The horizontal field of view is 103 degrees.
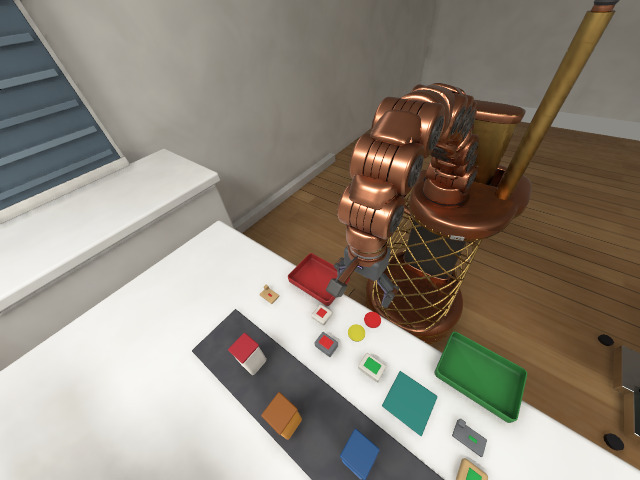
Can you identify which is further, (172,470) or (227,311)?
(227,311)

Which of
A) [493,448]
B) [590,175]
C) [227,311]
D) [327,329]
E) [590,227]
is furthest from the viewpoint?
[590,175]

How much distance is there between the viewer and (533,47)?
3.271 m

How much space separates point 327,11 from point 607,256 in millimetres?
2843

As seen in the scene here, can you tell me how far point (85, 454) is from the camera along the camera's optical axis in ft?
1.781

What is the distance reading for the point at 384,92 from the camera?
3449mm

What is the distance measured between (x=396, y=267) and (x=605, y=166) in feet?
8.778

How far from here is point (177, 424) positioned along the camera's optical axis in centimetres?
56.8

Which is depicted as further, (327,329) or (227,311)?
(227,311)

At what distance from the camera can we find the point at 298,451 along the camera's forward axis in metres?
0.515

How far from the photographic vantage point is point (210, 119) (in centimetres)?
172.6

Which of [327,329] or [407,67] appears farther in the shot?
[407,67]

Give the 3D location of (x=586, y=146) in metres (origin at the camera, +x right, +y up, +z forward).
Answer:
(2.935, 1.030, 2.832)

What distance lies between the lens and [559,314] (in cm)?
155.8

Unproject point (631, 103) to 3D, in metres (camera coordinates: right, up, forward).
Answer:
(3.710, 1.626, 3.063)

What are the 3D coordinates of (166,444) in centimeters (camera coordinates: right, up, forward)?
(-32.5, -43.3, 54.5)

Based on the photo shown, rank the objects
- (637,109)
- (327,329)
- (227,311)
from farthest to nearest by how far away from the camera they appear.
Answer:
(637,109)
(227,311)
(327,329)

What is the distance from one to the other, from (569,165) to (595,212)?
0.759 meters

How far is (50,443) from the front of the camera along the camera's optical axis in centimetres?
56.1

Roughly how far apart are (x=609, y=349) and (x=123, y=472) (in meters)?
2.170

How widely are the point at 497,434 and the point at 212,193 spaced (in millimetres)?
1345

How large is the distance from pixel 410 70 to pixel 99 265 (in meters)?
4.408

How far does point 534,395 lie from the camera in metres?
1.284
